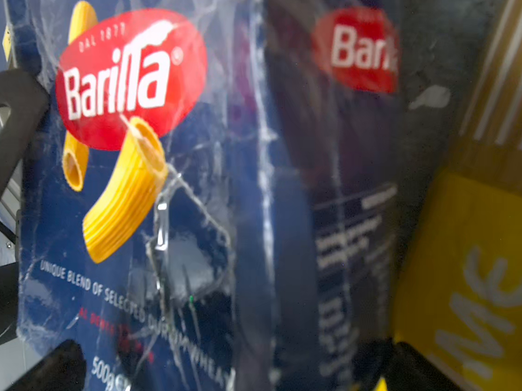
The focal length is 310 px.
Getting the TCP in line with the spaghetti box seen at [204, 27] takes 0.6 centimeters left and 8.4 centimeters up.
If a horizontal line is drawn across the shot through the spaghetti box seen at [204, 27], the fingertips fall below it.
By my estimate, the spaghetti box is 6.8 centimeters from the camera.
